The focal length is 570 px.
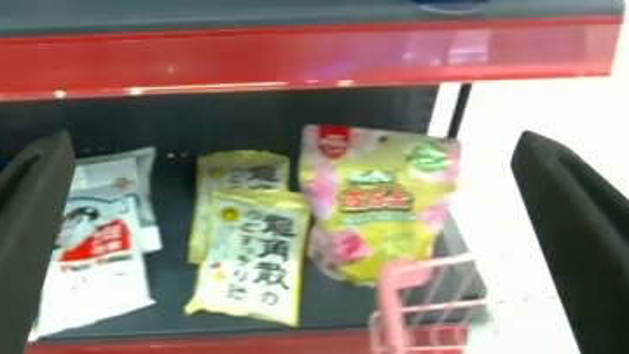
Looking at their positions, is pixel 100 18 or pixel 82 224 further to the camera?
pixel 82 224

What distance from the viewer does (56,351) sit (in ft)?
2.137

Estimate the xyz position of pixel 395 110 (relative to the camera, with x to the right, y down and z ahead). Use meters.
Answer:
(0.116, -0.098, 0.872)

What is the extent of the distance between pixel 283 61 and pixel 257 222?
400mm

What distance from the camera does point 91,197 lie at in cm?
72.8

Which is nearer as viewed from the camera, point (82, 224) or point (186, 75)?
point (186, 75)

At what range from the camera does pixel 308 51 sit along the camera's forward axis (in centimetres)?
38.5

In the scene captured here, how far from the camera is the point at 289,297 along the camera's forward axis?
0.695 m

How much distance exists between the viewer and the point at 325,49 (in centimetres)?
38.6

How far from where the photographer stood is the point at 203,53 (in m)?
0.371

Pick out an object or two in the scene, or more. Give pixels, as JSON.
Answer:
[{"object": "pink wire cart", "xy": [432, 337]}]

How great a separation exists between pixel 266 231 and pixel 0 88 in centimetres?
43.7

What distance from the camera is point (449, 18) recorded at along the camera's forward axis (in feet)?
1.277

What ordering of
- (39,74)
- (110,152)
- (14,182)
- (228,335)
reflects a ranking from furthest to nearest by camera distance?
(110,152)
(228,335)
(39,74)
(14,182)

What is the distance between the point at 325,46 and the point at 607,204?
293mm

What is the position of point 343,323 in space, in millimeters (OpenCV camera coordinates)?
(31, 177, 700)

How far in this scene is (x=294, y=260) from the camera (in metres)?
0.727

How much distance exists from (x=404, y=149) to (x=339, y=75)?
0.263m
